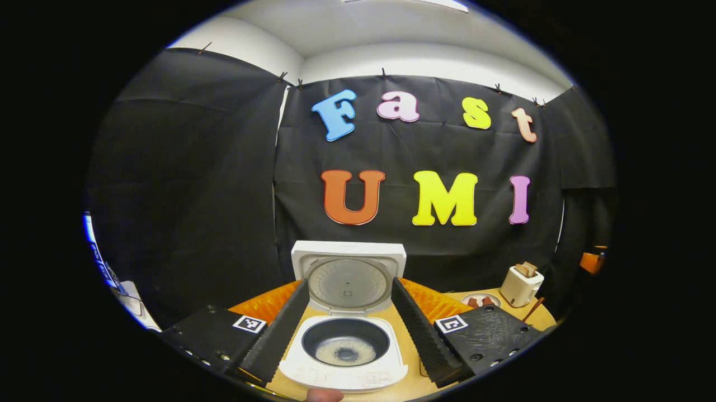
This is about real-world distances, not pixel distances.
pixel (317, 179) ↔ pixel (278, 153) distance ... 0.286 metres
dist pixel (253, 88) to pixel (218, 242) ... 0.883 metres
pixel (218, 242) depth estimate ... 0.579 metres
